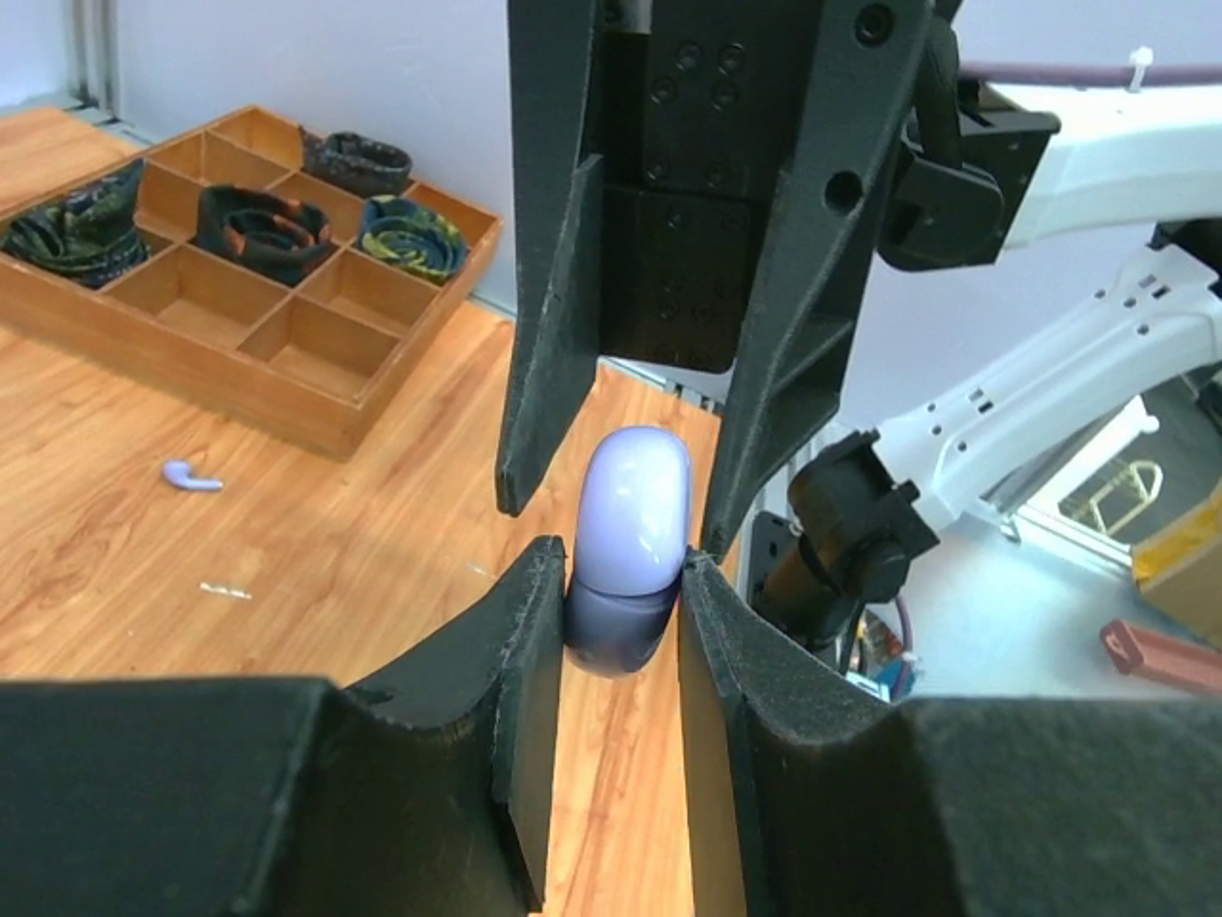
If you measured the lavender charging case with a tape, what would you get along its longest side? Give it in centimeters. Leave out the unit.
4.5

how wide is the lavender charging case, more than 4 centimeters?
no

